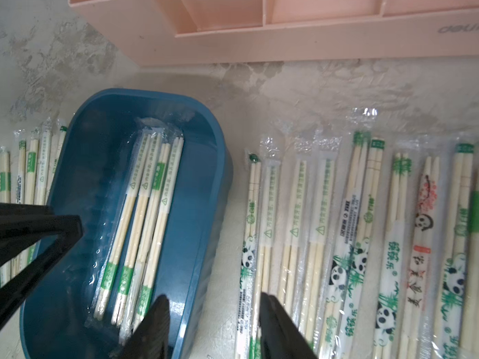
alignment offset from the gripper's centerline to the peach organizer at pixel [170, 20] (cm) ... left: 4.1 and up: 11.5
gripper advance needed to reach the peach organizer at pixel [170, 20] (cm) ... 17.4
